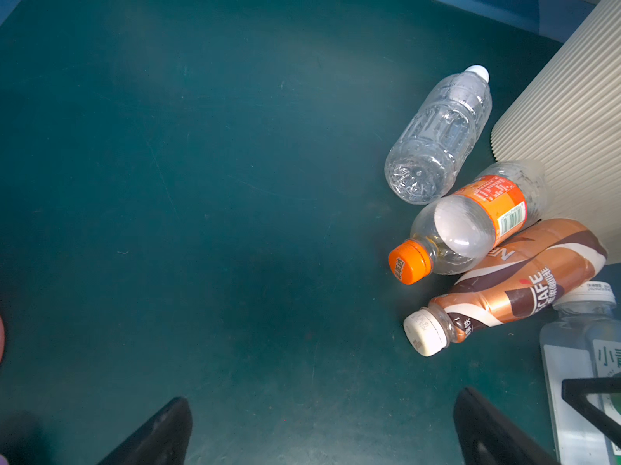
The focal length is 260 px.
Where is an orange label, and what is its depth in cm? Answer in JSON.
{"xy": [495, 192], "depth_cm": 20.9}
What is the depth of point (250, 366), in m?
0.20
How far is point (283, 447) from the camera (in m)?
0.19
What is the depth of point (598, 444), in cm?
19.9
